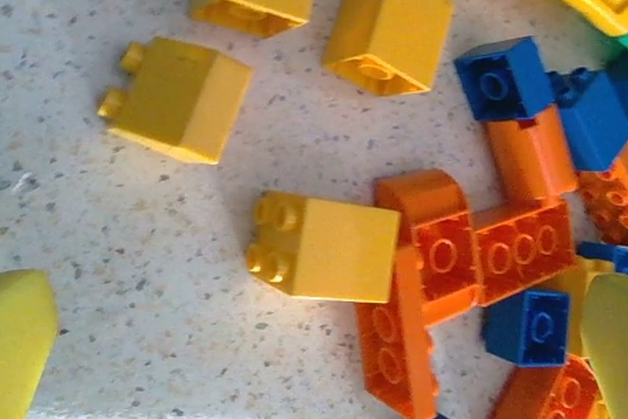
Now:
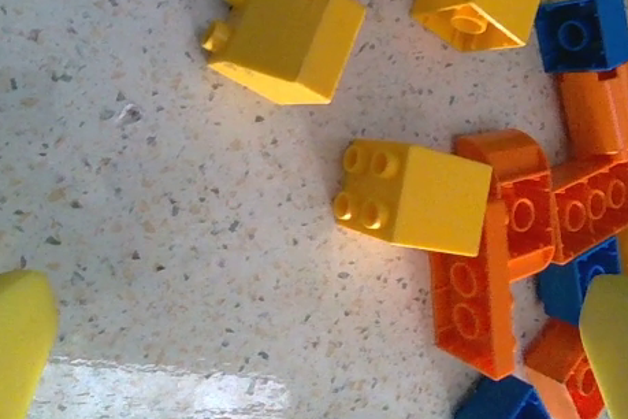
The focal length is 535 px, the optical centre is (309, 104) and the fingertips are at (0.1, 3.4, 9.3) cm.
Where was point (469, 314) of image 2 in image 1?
[391, 359]
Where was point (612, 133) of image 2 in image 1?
[539, 177]
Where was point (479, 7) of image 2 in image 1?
[378, 58]
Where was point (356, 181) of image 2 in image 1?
[264, 233]
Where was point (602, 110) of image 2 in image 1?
[527, 153]
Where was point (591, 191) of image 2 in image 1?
[518, 234]
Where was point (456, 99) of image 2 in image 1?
[375, 142]
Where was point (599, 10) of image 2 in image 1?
[512, 63]
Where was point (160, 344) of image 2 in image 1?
[65, 408]
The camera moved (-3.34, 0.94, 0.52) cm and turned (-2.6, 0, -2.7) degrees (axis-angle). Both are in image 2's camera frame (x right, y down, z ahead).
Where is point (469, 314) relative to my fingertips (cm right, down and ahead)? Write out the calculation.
Match in image 1: (391, 359)
Lens distortion: small
Corrected for the turn = (391, 359) rotated by (2.6, 0, 2.7) degrees = (378, 333)
Parallax in x = 378 - 469 = -91 px
Pixels from centre = 378 - 309 = 69 px
Depth = (focal length × move right - pixels from centre × move ahead) / parallax = (535 × (-3.34) - 69 × 0.52) / (-91) = (-1786.9 - 35.88) / (-91) = -1822.78 / (-91) = 20.0 cm
Right of the camera = (x - centre x) × depth / focal length = (469 - 309) × 20.0 / 535 = 6.0 cm
Down from the camera = (y - centre y) × depth / focal length = (314 - 104) × 20.0 / 535 = 7.9 cm
From the fingertips = (right, down, depth) - fingertips = (6.0, 7.9, 20.0) - (0.1, 3.4, 9.3) = (5.9, 4.5, 10.7) cm
Would the fingertips close on that exact spot? no
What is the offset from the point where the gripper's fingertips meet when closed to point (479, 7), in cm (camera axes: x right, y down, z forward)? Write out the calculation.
Match in image 1: (378, 58)
Lens distortion: small
Corrected for the turn = (378, 58) rotated by (2.6, 0, 2.7) degrees = (381, 37)
Parallax in x = 381 - 479 = -98 px
Pixels from centre = 381 - 309 = 72 px
Depth = (focal length × move right - pixels from centre × move ahead) / parallax = (535 × (-3.34) - 72 × 0.52) / (-98) = (-1786.9 - 37.44) / (-98) = -1824.34 / (-98) = 18.6 cm
Right of the camera = (x - centre x) × depth / focal length = (479 - 309) × 18.6 / 535 = 5.9 cm
Down from the camera = (y - centre y) × depth / focal length = (7 - 104) × 18.6 / 535 = -3.4 cm
From the fingertips = (right, down, depth) - fingertips = (5.9, -3.4, 18.6) - (0.1, 3.4, 9.3) = (5.8, -6.8, 9.3) cm
Would the fingertips close on that exact spot? no
